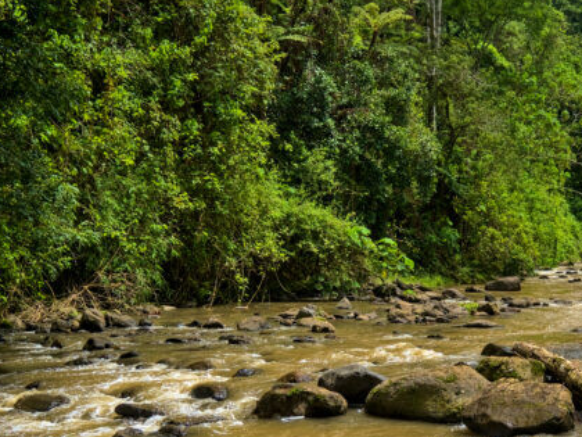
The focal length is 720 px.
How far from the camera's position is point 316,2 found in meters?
21.3

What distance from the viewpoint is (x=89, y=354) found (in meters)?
11.6

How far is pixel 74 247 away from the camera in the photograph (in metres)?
14.7

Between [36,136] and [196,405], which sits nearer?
[196,405]

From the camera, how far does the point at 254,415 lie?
8.11 metres

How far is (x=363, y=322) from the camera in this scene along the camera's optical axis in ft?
48.2

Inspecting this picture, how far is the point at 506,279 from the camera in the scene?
20.8m

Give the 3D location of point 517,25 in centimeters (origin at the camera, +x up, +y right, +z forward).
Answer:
(797, 939, 2958)

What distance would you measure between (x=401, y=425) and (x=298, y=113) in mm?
13907

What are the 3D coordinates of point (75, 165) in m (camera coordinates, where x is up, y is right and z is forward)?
(0.85, -3.59, 13.66)

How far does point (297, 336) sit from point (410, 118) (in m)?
11.5

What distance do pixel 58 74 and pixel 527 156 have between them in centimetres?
2010

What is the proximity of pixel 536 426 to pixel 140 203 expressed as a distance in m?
10.4

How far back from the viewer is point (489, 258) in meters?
23.3

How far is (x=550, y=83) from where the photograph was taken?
28654 mm

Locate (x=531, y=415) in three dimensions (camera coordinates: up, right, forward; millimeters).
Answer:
(-1988, 2416, 6888)

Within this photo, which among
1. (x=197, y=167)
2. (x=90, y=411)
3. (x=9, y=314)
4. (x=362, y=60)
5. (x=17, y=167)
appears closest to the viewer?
(x=90, y=411)

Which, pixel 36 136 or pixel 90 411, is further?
pixel 36 136

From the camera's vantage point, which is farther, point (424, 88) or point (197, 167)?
point (424, 88)

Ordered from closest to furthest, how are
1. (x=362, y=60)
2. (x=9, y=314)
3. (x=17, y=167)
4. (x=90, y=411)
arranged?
(x=90, y=411)
(x=17, y=167)
(x=9, y=314)
(x=362, y=60)

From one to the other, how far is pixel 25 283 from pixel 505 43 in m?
21.9

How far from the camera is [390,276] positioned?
65.2 ft

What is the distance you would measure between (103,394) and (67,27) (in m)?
5.78
